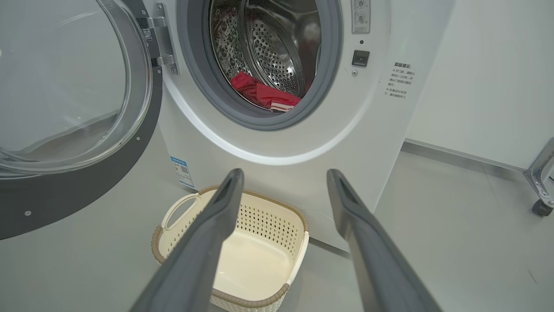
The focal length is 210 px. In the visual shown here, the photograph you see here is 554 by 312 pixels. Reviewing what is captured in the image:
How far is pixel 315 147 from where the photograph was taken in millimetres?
414

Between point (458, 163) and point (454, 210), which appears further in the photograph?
point (458, 163)

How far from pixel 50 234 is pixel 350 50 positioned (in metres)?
0.85

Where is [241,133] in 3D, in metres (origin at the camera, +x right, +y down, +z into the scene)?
(-0.080, -0.088, 0.477)

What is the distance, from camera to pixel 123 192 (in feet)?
2.30

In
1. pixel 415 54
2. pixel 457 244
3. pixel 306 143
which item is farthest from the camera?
pixel 457 244

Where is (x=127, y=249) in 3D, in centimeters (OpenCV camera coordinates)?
(-38.6, 19.9, 53.2)

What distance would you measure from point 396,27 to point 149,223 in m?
0.70

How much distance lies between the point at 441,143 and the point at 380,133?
0.71 meters

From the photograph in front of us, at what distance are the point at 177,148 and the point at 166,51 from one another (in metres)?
0.25

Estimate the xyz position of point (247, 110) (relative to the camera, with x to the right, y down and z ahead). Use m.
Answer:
(-0.066, -0.138, 0.470)

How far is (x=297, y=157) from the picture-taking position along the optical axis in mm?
440

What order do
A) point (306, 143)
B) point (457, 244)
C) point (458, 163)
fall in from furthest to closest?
point (458, 163)
point (457, 244)
point (306, 143)

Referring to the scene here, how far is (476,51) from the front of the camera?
0.65m

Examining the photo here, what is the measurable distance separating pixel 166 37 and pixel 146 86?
0.382 ft

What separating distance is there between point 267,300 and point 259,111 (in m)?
0.37

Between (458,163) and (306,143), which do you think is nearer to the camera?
(306,143)

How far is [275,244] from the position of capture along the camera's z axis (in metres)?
0.54

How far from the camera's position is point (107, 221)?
60.3cm

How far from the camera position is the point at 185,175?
64.4 centimetres

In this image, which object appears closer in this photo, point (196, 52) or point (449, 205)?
point (196, 52)

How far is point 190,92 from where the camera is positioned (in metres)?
0.48

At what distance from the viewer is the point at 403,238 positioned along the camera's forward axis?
0.59m
